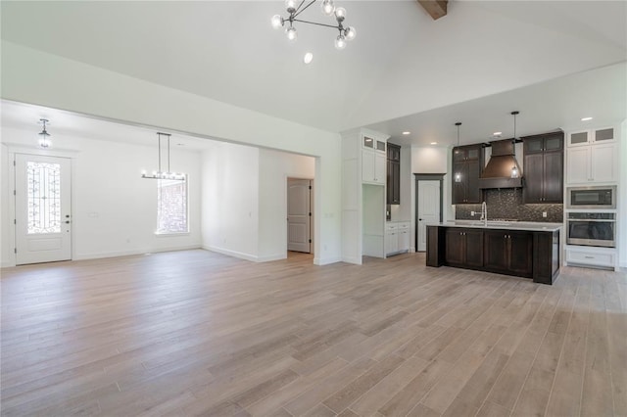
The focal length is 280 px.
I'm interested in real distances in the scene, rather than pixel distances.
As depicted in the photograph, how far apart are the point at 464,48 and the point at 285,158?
14.5 ft

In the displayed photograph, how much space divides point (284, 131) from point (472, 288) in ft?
14.2

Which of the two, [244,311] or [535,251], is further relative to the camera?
[535,251]

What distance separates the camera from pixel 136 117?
12.3 feet

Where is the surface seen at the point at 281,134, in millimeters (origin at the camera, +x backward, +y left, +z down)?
(-5535, 620, -1441)

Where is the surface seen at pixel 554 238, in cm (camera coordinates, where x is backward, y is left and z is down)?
(-498, -422, 52)

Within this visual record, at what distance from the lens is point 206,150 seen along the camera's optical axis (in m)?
8.90

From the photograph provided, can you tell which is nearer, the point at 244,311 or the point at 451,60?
the point at 244,311

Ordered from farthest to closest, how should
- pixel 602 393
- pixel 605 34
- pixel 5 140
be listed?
1. pixel 5 140
2. pixel 605 34
3. pixel 602 393

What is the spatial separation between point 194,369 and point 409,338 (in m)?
2.03

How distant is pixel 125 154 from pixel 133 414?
25.5 ft

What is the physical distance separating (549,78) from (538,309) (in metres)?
3.06

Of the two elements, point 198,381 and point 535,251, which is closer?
point 198,381

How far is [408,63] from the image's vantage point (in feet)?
16.5

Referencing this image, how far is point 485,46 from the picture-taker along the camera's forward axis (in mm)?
4199

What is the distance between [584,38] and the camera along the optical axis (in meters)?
3.54

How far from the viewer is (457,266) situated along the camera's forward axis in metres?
5.98

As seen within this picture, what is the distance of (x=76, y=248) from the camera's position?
710 cm

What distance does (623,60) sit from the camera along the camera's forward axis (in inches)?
134

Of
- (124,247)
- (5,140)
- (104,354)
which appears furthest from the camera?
(124,247)

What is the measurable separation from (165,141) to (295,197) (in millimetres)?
3888

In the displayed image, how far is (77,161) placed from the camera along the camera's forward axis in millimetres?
7148

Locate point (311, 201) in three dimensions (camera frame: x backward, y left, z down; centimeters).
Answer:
(-839, 7, -22)
